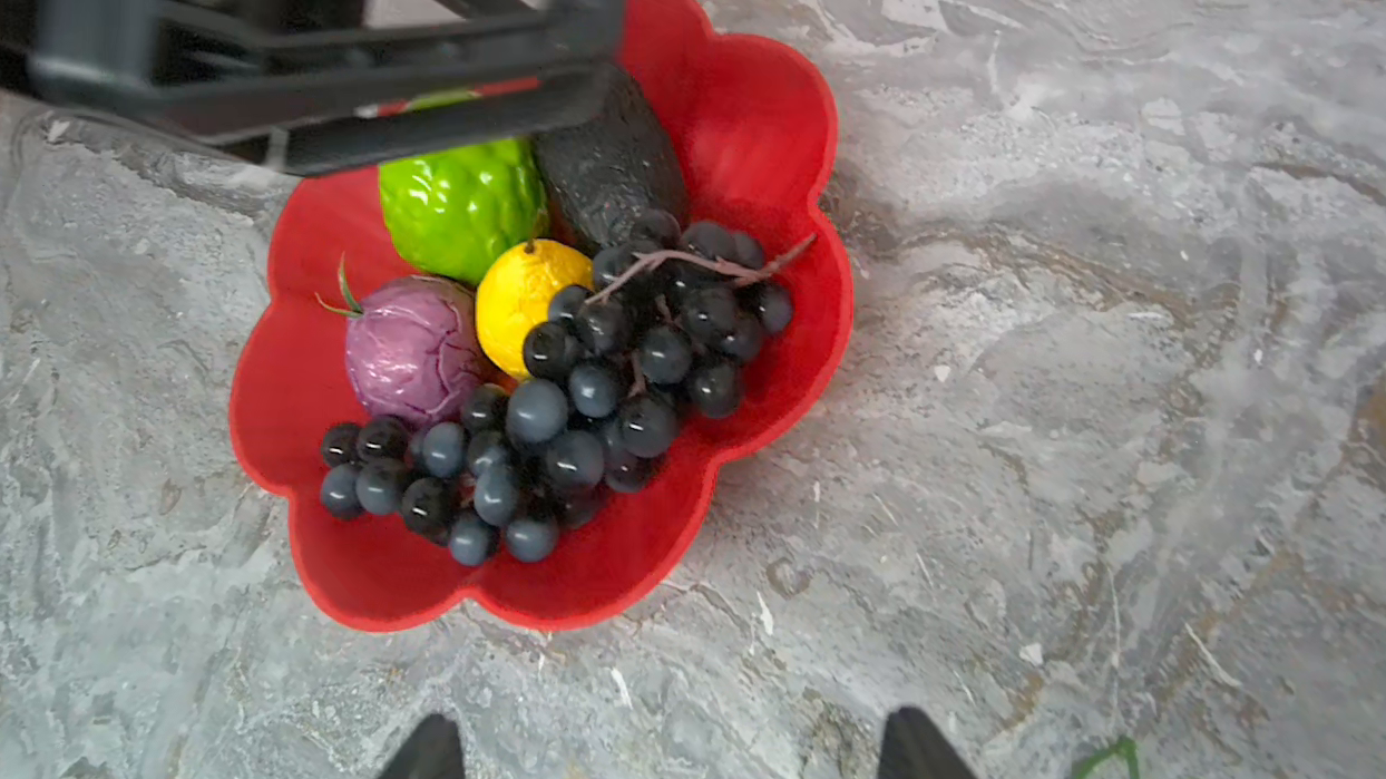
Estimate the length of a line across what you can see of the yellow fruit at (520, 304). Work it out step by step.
True size ≈ 4.7 cm
Endpoints: (487, 354), (561, 244)
Size in pixels = √((561 − 487)² + (354 − 244)²) = 133 px
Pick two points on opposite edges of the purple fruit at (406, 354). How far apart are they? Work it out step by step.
True size ≈ 4.8 cm
Endpoints: (346, 369), (475, 339)
Size in pixels = √((475 − 346)² + (369 − 339)²) = 132 px
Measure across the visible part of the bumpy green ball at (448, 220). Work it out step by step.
True size ≈ 6.0 cm
Endpoints: (390, 232), (545, 201)
Size in pixels = √((545 − 390)² + (232 − 201)²) = 158 px
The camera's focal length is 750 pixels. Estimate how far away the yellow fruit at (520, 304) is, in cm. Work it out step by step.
Distance from the camera = focal length × true size ÷ size in pixels = 750 × 4.7 ÷ 133 = 26.5 cm
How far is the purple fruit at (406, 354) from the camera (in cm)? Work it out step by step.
Distance from the camera = focal length × true size ÷ size in pixels = 750 × 4.8 ÷ 132 = 27.3 cm
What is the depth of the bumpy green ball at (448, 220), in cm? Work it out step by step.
Distance from the camera = focal length × true size ÷ size in pixels = 750 × 6.0 ÷ 158 = 28.5 cm
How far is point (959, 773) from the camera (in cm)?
7.8
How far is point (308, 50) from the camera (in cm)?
12.0
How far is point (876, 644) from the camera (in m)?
0.235
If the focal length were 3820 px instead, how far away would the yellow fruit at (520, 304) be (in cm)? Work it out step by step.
Distance from the camera = focal length × true size ÷ size in pixels = 3820 × 4.7 ÷ 133 = 135.0 cm
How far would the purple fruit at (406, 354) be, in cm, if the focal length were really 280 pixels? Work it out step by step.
Distance from the camera = focal length × true size ÷ size in pixels = 280 × 4.8 ÷ 132 = 10.2 cm
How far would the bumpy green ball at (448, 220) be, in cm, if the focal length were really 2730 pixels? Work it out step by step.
Distance from the camera = focal length × true size ÷ size in pixels = 2730 × 6.0 ÷ 158 = 103.7 cm
